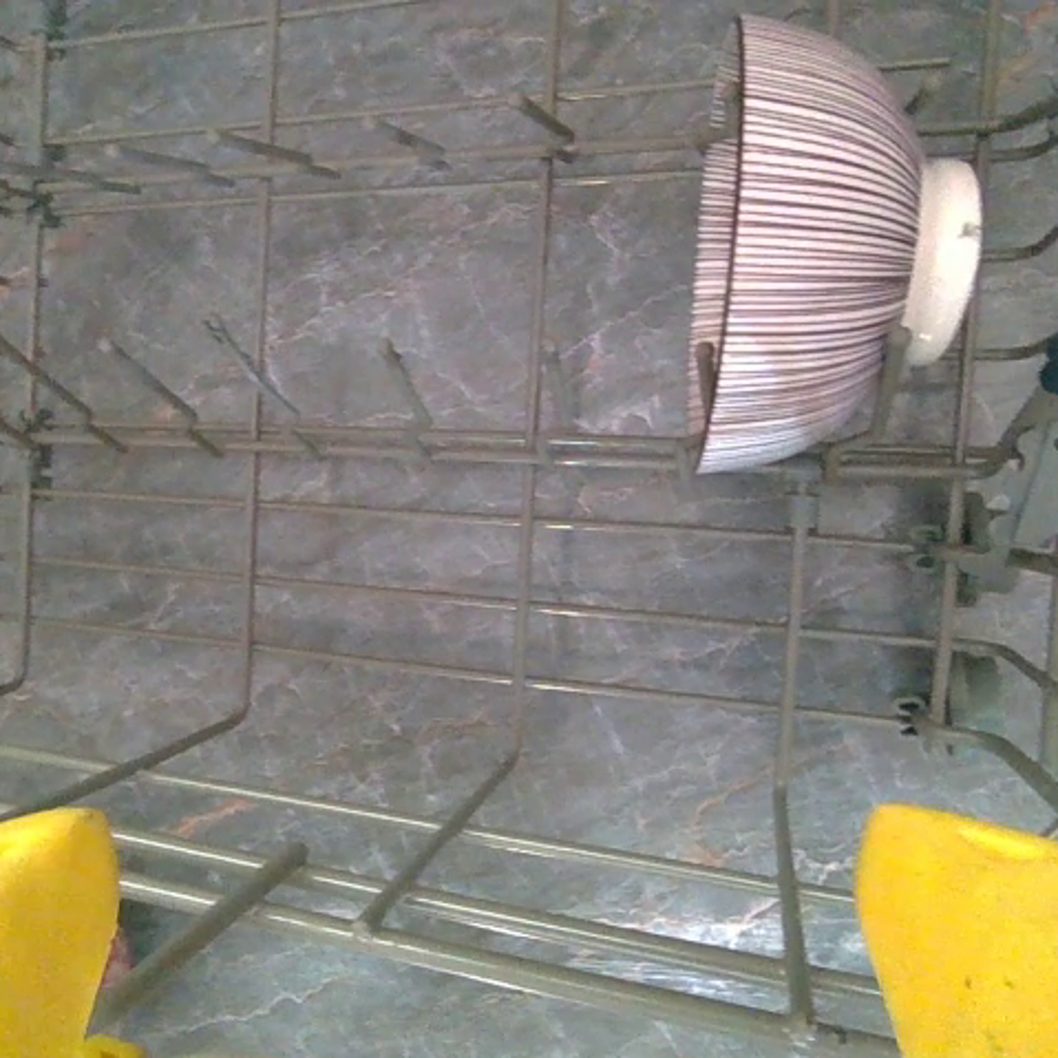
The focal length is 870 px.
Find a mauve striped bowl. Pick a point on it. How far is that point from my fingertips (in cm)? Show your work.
Where the fingertips would meet: at (485, 847), depth ≈ 9.3 cm
Mauve striped bowl: at (805, 244), depth ≈ 17.2 cm
Forward = object depth − fingertip depth = 17.2 − 9.3 = 7.9 cm
Right of the fingertips ≈ 6.4 cm
Down from the fingertips ≈ -9.1 cm
Straight-line distance = √(forward² + right² + down²) = √(7.9² + 6.4² + (-9.1)²) = 13.6 cm
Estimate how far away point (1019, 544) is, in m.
0.213
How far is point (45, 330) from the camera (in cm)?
40.0
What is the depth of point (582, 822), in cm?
32.8
